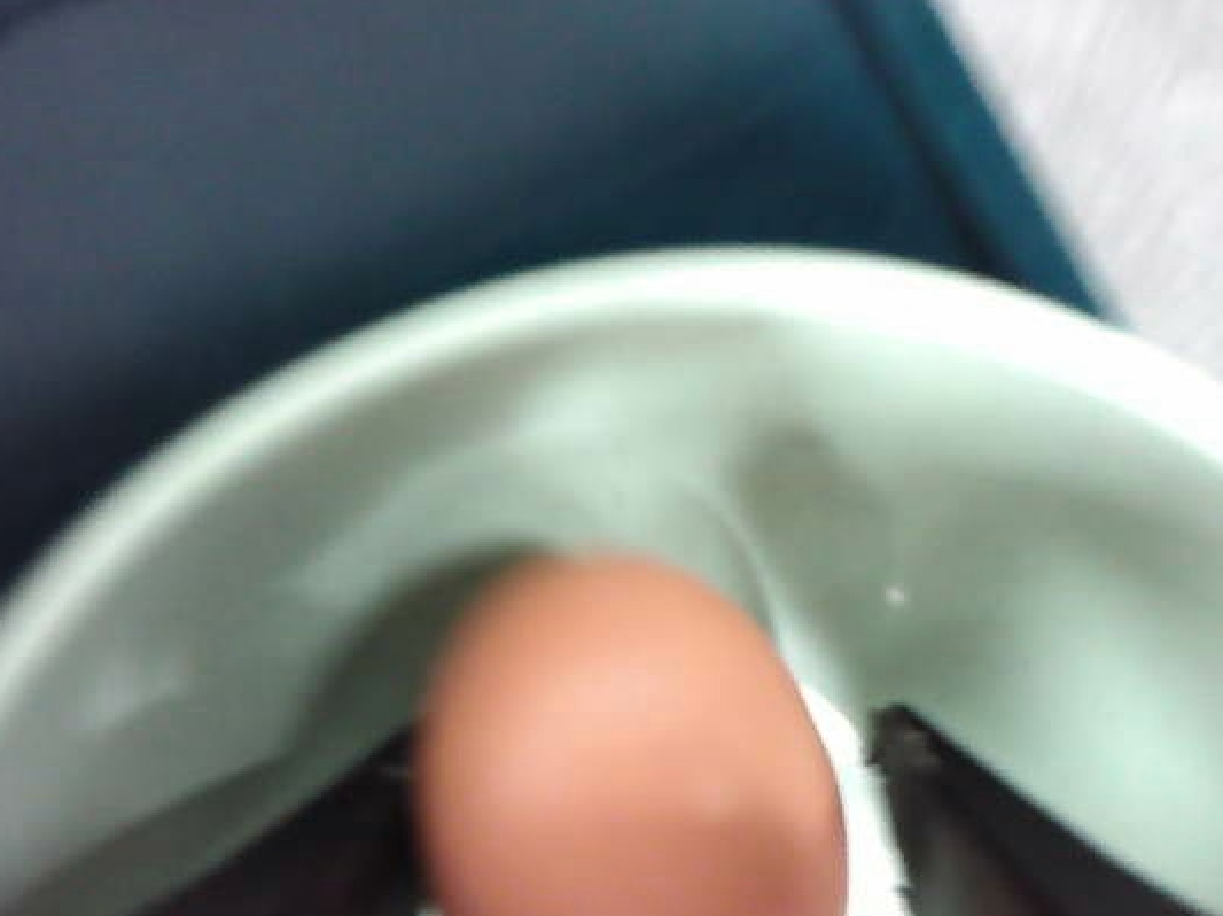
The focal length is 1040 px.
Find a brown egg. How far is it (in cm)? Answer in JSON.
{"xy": [629, 806], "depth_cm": 9.6}
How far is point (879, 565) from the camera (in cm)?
12.3
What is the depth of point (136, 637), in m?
0.086
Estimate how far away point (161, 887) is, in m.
0.103
